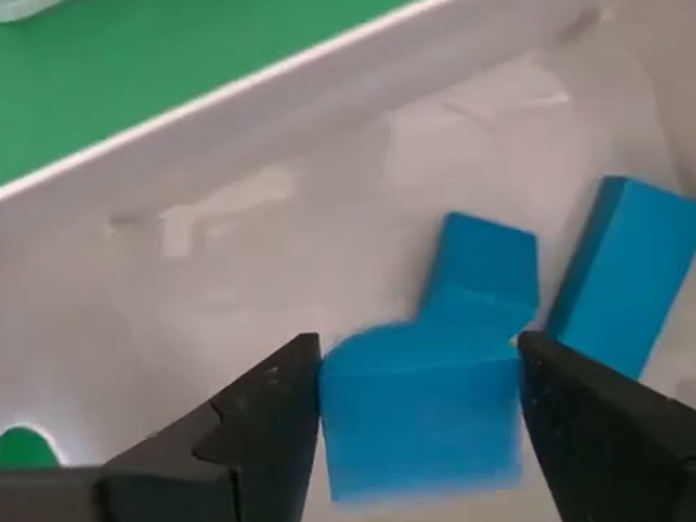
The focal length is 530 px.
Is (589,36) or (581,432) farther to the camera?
(589,36)

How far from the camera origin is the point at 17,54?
15.6 centimetres

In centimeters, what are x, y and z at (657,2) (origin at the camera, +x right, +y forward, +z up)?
(8.9, 14.7, 7.4)

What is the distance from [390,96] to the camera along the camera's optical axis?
0.16 m

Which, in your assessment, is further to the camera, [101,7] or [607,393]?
[101,7]

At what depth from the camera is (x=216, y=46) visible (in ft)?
0.52

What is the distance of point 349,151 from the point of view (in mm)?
161

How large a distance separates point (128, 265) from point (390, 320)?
0.270 feet

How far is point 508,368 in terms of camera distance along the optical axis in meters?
0.10

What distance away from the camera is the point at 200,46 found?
158 mm

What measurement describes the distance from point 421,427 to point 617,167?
11.7 centimetres

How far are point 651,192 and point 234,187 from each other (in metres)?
0.12

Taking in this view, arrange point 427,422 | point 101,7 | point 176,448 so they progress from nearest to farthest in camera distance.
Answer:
point 176,448
point 427,422
point 101,7

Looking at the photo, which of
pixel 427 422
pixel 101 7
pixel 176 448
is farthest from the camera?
pixel 101 7

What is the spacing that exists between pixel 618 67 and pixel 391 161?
7.7cm

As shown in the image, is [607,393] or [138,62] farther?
[138,62]

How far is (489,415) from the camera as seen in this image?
0.10 meters

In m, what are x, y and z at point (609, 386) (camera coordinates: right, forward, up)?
(0.038, 0.075, -0.018)

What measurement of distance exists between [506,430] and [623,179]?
9.4 cm

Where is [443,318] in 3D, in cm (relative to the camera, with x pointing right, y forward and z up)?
(2.9, 15.8, -1.7)

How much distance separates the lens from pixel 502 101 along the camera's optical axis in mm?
162

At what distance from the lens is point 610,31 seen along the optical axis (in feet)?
0.53

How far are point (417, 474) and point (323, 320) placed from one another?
0.08m
